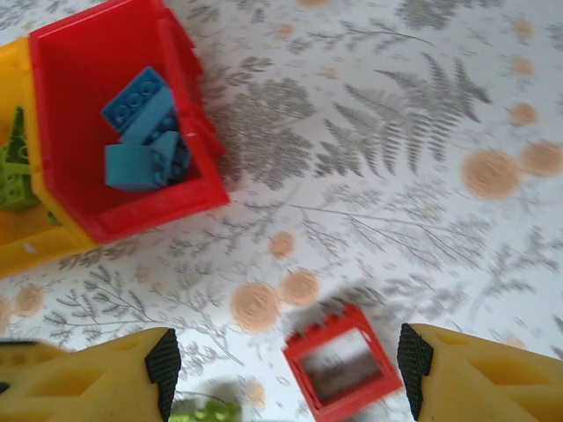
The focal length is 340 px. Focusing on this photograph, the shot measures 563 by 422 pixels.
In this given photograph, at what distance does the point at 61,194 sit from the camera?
254mm

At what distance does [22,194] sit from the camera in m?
0.320

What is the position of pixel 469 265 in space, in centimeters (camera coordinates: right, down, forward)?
(14.1, 4.2, 26.0)

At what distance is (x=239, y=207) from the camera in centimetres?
30.3

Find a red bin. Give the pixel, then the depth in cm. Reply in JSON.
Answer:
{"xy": [149, 208], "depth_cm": 27.4}

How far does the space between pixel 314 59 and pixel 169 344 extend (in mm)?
296

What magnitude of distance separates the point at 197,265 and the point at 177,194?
0.068m

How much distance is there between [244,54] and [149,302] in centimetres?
24.8

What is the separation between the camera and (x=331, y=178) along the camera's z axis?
0.293 m

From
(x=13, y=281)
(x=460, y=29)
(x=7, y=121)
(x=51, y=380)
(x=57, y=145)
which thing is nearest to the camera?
(x=51, y=380)

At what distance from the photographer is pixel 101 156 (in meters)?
0.312

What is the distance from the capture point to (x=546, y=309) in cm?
24.5

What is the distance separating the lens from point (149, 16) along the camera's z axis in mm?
286

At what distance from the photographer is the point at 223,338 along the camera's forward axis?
0.283m

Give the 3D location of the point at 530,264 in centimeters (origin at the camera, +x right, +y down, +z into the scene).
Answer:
(18.4, 4.0, 25.3)

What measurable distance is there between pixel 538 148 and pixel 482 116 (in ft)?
0.159

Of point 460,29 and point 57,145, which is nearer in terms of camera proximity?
point 57,145

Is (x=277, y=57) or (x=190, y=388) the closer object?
(x=190, y=388)
